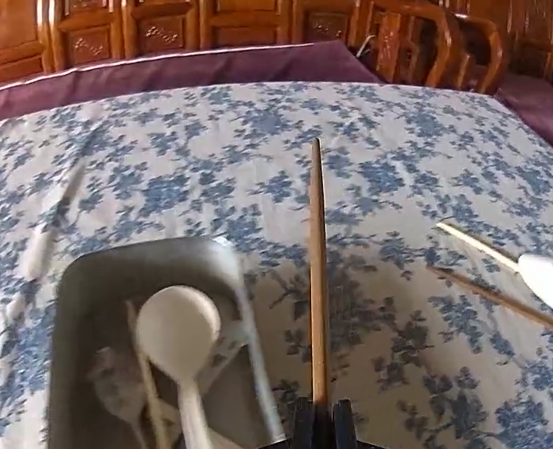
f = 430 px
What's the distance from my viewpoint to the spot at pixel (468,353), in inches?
11.4 in
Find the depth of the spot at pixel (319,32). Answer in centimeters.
123.7 cm
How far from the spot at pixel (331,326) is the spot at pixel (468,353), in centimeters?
10.7 cm
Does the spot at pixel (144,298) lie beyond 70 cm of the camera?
no
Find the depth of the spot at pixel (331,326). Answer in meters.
0.306 m
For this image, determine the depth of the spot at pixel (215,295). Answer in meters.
0.317 m
